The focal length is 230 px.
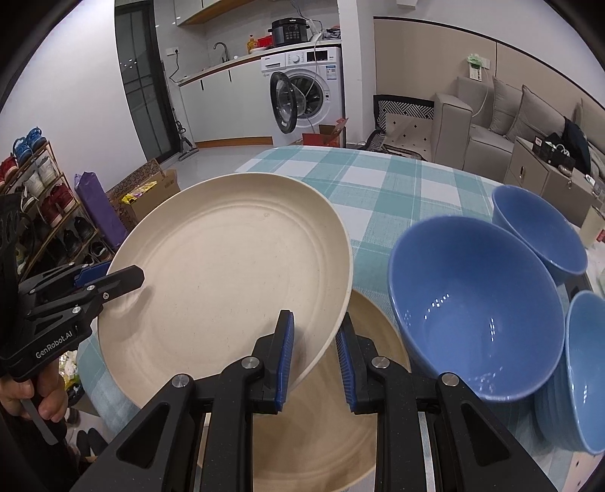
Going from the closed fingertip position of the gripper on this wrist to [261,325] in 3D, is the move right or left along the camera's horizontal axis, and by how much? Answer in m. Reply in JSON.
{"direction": "left", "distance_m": 0.033}

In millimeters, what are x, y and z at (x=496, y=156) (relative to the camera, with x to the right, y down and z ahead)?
(1048, -601, 908)

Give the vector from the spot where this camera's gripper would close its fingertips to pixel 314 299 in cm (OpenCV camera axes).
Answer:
(0.0, -1.4, 0.7)

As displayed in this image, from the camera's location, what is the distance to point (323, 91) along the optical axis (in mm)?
1289

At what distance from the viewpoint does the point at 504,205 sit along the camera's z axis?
233 mm

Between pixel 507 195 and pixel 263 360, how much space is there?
35.4 cm

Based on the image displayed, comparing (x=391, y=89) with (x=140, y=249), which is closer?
(x=140, y=249)

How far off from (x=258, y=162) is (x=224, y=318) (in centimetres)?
47.8

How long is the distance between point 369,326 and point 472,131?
154.7 cm

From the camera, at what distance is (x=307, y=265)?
152 mm

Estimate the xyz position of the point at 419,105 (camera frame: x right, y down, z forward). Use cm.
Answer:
(90.0, -132.5, 148.2)

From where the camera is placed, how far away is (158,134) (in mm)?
1769

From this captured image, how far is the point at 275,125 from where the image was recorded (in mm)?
1618

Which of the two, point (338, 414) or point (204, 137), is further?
point (204, 137)

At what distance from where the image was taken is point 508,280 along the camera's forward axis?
16.7 centimetres

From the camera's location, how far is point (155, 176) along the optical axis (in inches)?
40.52

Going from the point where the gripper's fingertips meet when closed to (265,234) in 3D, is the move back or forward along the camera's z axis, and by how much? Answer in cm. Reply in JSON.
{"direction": "forward", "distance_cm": 4.4}

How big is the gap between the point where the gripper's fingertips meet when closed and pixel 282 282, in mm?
38

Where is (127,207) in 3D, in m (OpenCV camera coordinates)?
(-0.975, -0.284, 0.899)

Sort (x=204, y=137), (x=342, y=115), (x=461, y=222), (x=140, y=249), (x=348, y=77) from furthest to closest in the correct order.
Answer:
1. (x=204, y=137)
2. (x=342, y=115)
3. (x=348, y=77)
4. (x=461, y=222)
5. (x=140, y=249)

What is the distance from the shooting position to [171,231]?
0.18 m

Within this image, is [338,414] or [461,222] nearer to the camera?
[338,414]

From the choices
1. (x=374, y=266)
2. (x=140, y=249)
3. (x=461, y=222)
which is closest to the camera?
(x=140, y=249)

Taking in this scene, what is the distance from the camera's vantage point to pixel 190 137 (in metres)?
2.13

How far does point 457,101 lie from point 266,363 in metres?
1.71

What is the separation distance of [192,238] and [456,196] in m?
0.43

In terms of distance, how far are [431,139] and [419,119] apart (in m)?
0.27
